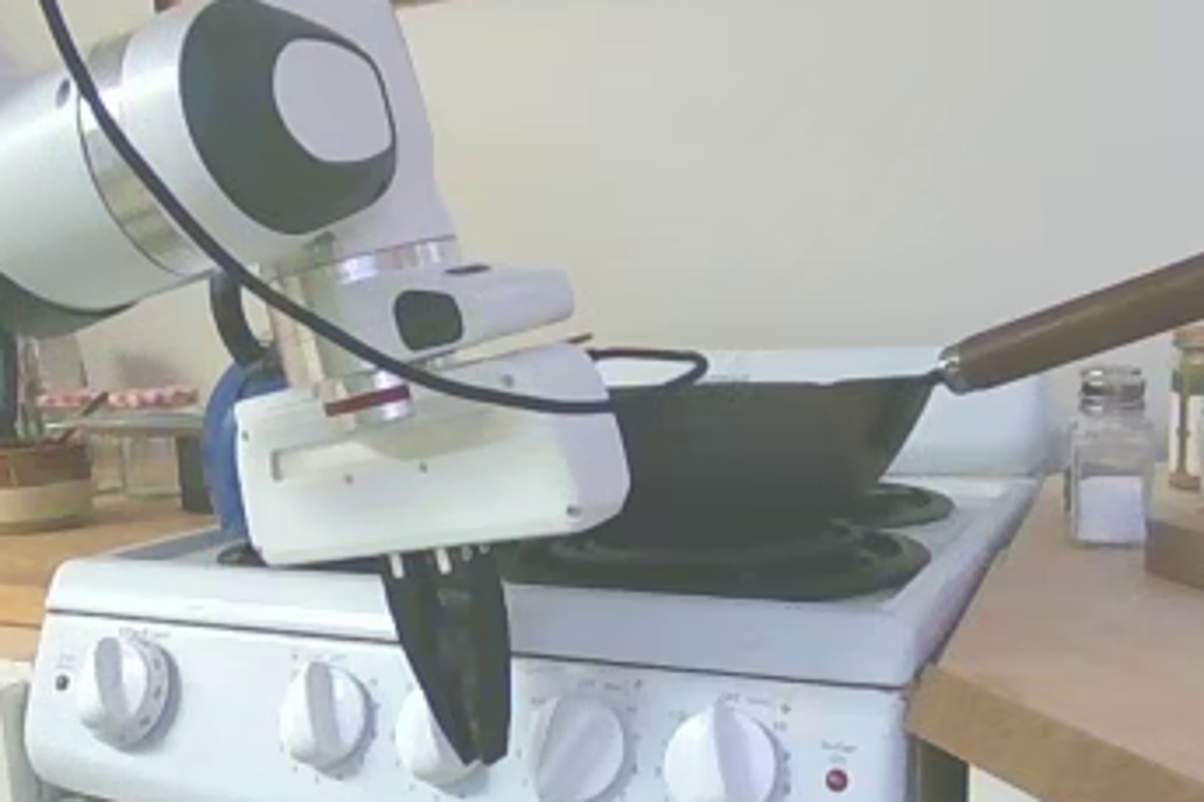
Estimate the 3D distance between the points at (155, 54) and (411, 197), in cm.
13.0
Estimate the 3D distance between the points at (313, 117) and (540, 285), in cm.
11.7
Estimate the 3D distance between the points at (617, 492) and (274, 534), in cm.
18.1
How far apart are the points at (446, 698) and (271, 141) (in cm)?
26.0
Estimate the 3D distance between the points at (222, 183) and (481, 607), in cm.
22.0
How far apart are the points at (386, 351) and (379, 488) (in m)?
0.07
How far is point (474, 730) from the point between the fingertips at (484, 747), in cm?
1.8
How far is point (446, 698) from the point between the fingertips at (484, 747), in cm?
3.0
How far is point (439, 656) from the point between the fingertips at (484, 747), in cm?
4.8
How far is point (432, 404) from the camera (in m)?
0.56
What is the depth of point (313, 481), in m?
0.62
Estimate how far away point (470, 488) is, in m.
0.56
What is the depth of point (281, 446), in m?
0.63
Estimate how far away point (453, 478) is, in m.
0.57
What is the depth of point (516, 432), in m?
0.54
